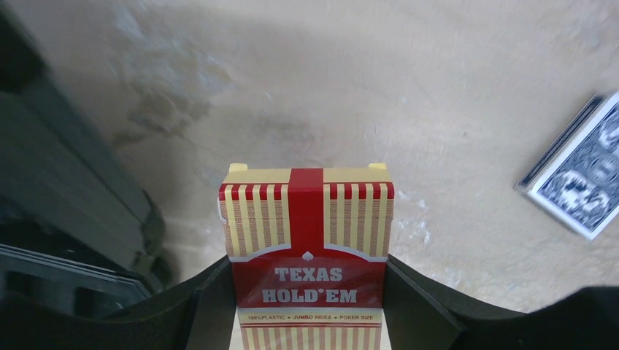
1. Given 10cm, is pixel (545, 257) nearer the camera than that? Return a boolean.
False
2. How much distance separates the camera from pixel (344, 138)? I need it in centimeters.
I'd say 25.2cm.
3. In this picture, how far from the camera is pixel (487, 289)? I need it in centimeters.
I'd say 27.3cm.
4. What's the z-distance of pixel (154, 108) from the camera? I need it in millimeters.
Depth: 254mm.
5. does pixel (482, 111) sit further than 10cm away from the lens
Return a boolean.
True
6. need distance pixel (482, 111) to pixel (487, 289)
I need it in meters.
Around 0.152m, point to point.
